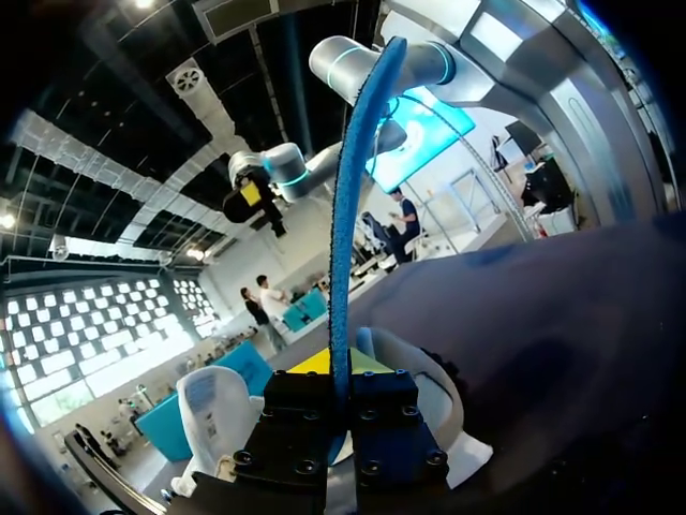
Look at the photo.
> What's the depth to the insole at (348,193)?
7.0 centimeters
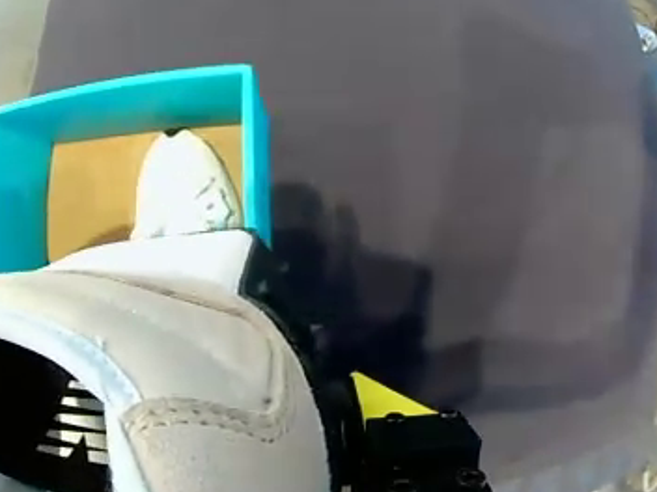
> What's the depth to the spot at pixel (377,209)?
43.3 centimeters
